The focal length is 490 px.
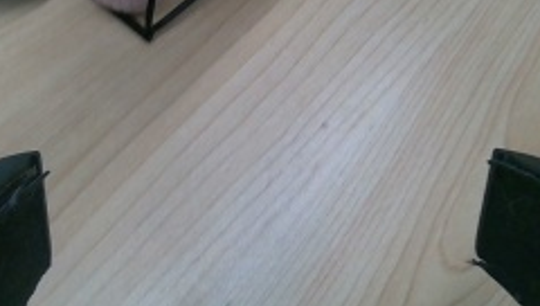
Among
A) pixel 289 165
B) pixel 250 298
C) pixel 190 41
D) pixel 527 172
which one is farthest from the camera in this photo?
pixel 190 41

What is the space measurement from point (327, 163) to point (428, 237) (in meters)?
0.044

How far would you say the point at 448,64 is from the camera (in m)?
0.215

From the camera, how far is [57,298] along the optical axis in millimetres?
167

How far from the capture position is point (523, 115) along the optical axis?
0.204 meters

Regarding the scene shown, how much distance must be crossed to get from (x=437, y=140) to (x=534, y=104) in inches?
1.69

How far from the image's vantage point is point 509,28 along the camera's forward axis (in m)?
0.223

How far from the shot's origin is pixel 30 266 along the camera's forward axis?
0.275ft

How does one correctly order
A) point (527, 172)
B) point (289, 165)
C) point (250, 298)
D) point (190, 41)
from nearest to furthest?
1. point (527, 172)
2. point (250, 298)
3. point (289, 165)
4. point (190, 41)

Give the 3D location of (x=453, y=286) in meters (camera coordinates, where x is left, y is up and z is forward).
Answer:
(-0.061, -0.045, 0.175)

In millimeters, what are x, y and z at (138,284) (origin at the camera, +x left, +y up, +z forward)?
(47, -47, 170)

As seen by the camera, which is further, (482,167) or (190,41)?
(190,41)

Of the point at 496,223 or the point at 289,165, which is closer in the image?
the point at 496,223

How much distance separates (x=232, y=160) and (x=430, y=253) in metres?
0.078

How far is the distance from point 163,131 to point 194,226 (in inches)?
1.68

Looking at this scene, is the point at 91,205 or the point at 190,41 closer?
the point at 91,205

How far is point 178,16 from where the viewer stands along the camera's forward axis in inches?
8.78

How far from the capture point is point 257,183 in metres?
0.188

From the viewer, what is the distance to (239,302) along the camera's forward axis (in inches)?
6.66

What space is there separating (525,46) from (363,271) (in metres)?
0.122

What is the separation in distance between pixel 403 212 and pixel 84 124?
0.131 metres

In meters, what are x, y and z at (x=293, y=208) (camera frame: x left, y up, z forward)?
(-0.008, -0.020, 0.185)

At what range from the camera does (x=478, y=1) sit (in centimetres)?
23.0
